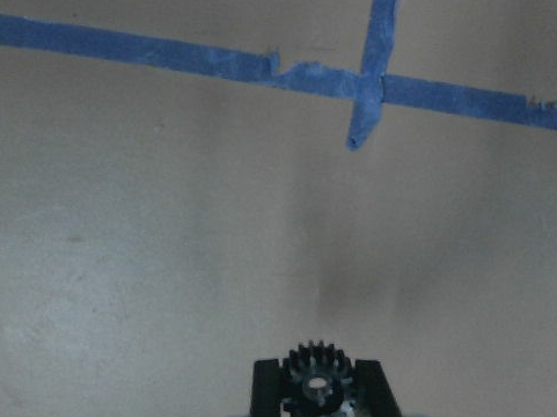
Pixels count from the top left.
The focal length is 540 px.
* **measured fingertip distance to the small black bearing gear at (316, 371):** 0.6 in
